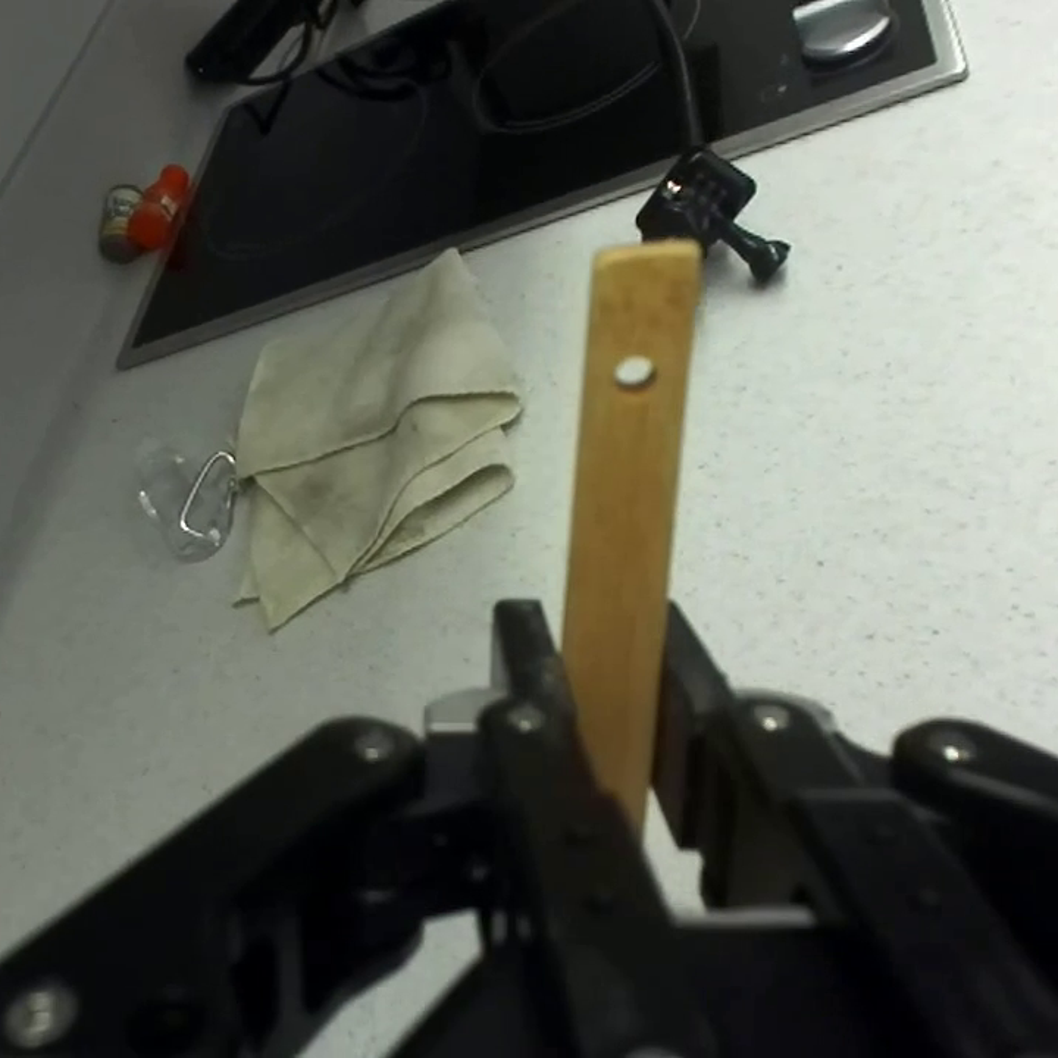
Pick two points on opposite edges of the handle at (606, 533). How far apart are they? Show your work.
Physical size ≈ 1.3 cm
Edges: (570, 530), (672, 539)
Size in pixels = √((672 − 570)² + (539 − 530)²) = 102 px
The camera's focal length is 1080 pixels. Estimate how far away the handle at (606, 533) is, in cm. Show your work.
Distance = focal length × physical size / size in pixels = 1080 × 1.3 / 102 = 13.8 cm
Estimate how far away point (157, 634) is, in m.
0.52
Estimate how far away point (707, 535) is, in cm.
39.1
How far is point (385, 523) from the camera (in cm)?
46.5
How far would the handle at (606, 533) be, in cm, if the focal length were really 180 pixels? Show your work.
Distance = focal length × physical size / size in pixels = 180 × 1.3 / 102 = 2.3 cm
